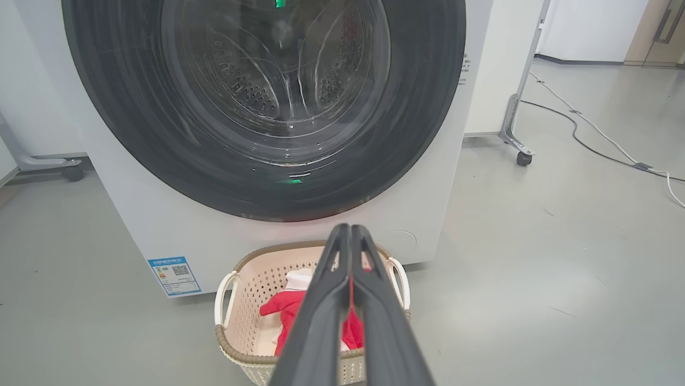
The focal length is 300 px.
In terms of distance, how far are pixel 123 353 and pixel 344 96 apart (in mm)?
586

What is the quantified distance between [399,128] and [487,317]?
0.42 m

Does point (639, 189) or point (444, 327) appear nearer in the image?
point (444, 327)

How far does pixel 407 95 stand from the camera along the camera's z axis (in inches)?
16.08

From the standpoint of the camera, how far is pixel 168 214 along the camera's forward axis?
0.48 meters

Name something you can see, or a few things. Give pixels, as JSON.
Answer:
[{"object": "cable", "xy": [614, 159]}]

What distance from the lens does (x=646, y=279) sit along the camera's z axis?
0.65 meters

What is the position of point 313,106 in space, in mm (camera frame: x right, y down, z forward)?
(-46, -134, 469)

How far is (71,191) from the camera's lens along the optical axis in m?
0.93

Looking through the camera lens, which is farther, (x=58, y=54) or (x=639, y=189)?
(x=639, y=189)

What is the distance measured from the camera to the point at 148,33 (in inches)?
13.82

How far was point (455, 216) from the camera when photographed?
85.3 cm

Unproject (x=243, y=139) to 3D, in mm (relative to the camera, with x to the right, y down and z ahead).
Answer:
(-151, -81, 456)

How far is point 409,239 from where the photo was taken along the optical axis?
1.977 ft

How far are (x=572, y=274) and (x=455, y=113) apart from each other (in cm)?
52.1

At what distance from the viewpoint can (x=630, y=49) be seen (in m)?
2.75

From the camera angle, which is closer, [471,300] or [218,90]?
[218,90]

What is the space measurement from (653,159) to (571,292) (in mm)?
1047
